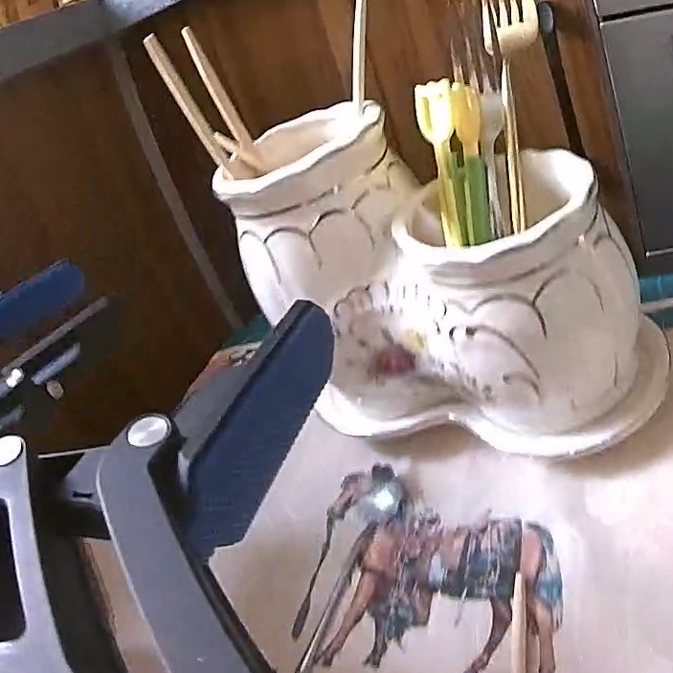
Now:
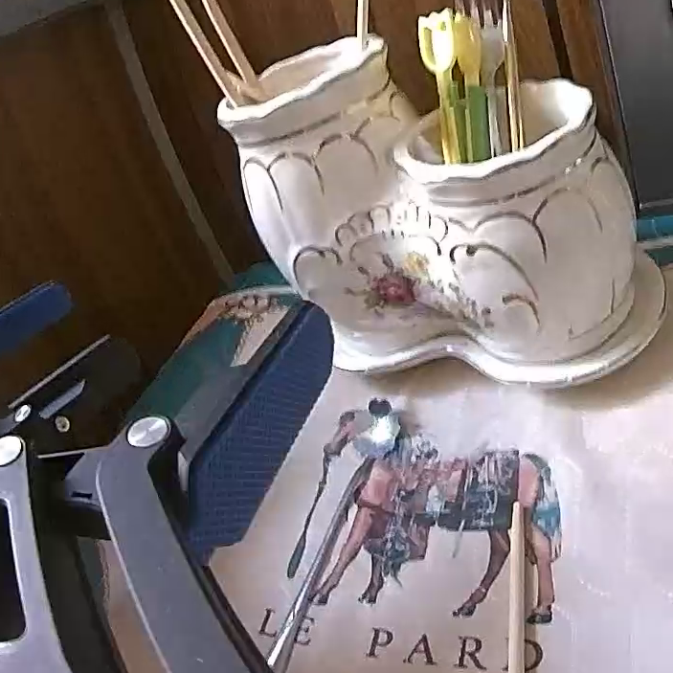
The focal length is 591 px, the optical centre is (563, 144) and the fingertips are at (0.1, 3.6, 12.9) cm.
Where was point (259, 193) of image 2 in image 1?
[257, 266]
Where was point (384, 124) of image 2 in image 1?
[381, 197]
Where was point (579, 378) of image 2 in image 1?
[581, 451]
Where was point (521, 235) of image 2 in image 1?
[521, 317]
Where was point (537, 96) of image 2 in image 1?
[538, 166]
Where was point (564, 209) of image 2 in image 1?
[565, 289]
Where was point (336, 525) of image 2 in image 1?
[340, 589]
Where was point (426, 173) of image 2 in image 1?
[424, 255]
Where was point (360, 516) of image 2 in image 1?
[363, 580]
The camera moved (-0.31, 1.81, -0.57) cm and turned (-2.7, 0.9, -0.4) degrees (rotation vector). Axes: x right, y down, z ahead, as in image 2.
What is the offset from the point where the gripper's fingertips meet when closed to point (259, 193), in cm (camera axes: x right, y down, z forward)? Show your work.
Match in image 1: (257, 266)
Lens distortion: too large to triangulate
Depth ≈ 22.2 cm
Right of the camera ≈ -12.6 cm
Down from the camera ≈ 2.1 cm
Offset = (right, down, depth) - fingertips = (-12.6, 2.1, 22.2) - (0.1, 3.6, 12.9) = (-12.7, -1.5, 9.3) cm
Would closing now pinch that exact spot? no
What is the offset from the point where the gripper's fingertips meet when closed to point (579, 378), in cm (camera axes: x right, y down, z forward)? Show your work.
Match in image 1: (581, 451)
Lens distortion: too large to triangulate
Depth ≈ 22.5 cm
Right of the camera ≈ 0.7 cm
Down from the camera ≈ 9.4 cm
Offset = (right, down, depth) - fingertips = (0.7, 9.4, 22.5) - (0.1, 3.6, 12.9) = (0.6, 5.8, 9.6) cm
Would closing now pinch that exact spot? no
